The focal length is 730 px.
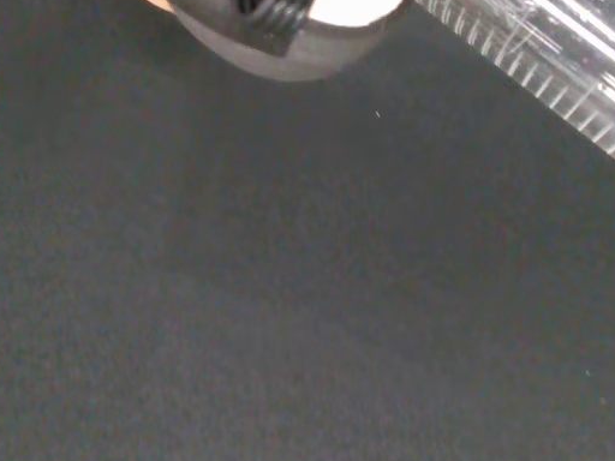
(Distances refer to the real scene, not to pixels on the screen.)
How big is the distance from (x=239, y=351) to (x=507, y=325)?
113 mm

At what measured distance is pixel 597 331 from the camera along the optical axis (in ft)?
0.994

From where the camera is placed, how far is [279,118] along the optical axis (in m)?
0.312

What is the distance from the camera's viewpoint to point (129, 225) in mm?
317

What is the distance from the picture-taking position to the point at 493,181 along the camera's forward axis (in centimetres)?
30.6

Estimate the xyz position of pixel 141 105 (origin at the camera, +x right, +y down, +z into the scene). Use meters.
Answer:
(-0.071, -0.054, 0.316)

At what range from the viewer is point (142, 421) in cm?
31.7

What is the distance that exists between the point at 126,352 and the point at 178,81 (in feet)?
0.390

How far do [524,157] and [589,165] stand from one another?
2.6 centimetres

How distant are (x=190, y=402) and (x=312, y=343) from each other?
5.8 cm

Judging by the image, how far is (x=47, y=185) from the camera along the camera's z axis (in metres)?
0.319

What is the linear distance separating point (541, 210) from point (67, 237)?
20.1 centimetres

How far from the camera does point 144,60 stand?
1.036 ft

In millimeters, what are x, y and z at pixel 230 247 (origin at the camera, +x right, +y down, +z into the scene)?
(-33, 7, 314)

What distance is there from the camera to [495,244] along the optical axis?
306mm

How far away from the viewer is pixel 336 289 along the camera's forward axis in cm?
31.1

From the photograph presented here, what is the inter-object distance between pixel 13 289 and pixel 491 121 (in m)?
0.216

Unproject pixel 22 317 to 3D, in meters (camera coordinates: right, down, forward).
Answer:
(-0.123, 0.038, 0.320)
